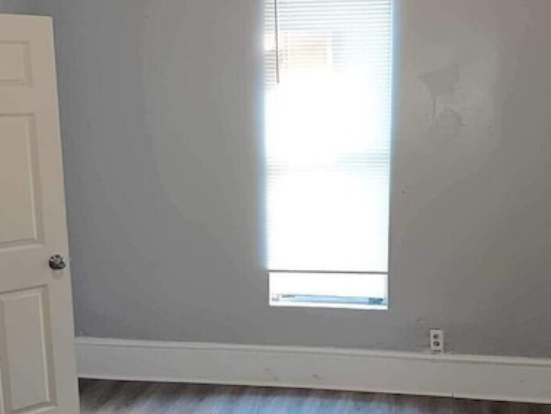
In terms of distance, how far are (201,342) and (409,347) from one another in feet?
3.87

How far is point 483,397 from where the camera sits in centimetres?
370

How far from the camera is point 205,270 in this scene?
4.02 meters

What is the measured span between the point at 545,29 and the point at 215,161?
182 centimetres

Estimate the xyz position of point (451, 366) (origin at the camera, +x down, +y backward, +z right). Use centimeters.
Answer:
(86, -374, 94)

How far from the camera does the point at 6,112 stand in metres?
3.09

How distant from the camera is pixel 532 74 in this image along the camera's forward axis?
11.4ft

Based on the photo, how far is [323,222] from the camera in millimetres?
3809

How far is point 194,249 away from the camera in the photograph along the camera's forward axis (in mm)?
4011

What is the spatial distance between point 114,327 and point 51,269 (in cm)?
102

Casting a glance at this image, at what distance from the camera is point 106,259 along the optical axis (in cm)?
415

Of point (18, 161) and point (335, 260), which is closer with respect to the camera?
point (18, 161)

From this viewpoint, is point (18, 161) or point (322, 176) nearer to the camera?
point (18, 161)

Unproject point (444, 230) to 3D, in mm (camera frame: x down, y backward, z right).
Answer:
(122, -3674, 883)

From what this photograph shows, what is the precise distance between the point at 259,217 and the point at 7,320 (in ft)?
4.47

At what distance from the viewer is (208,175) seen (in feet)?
12.9

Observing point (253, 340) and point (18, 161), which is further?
point (253, 340)

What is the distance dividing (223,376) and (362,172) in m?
1.41

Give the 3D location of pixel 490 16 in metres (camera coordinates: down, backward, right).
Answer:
(-0.94, -3.47, 1.06)

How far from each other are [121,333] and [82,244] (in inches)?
22.1

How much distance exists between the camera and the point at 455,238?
3667mm
